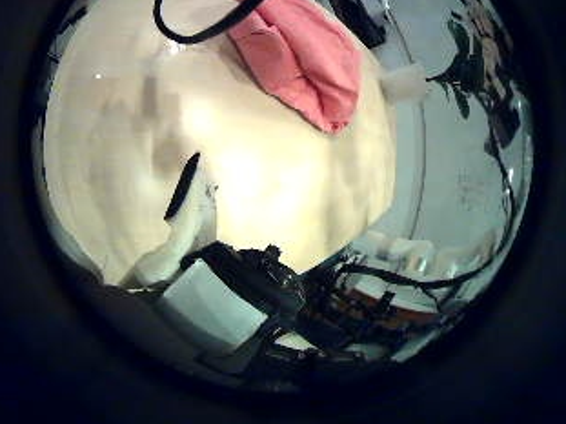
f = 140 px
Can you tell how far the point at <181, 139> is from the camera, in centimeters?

12.5 centimeters.

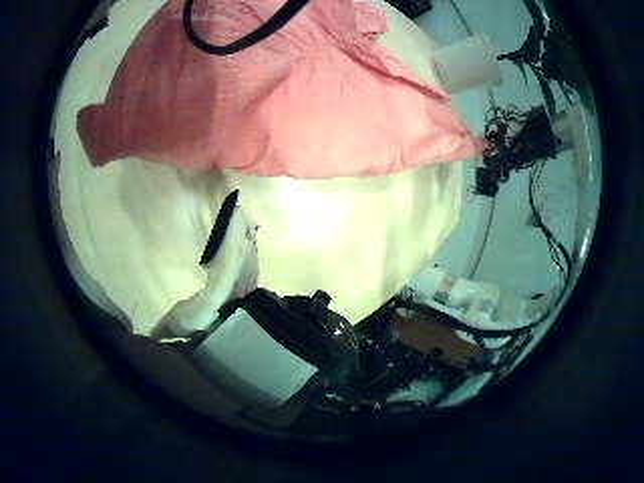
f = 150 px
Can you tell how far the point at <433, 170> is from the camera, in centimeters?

33.1 centimeters.

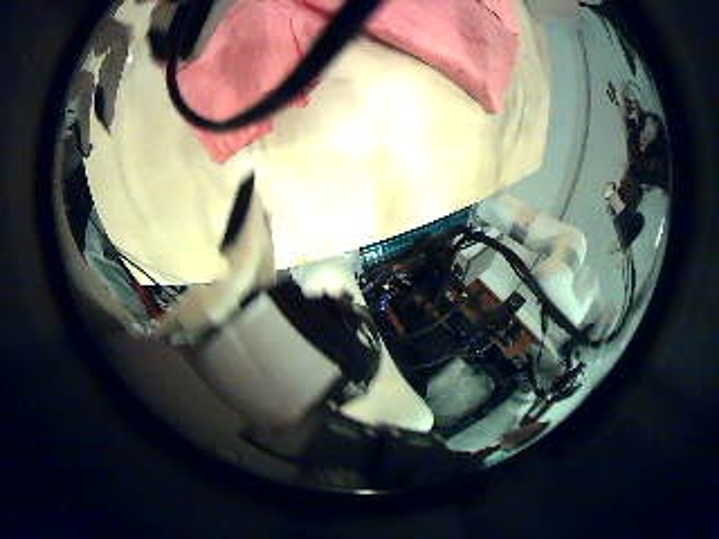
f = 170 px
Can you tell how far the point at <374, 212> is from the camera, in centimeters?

24.4 centimeters.

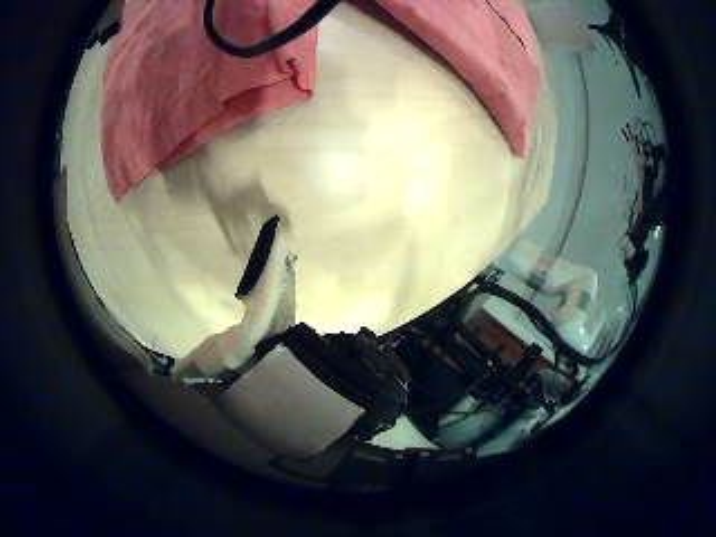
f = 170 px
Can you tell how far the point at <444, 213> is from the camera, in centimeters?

15.1 centimeters.

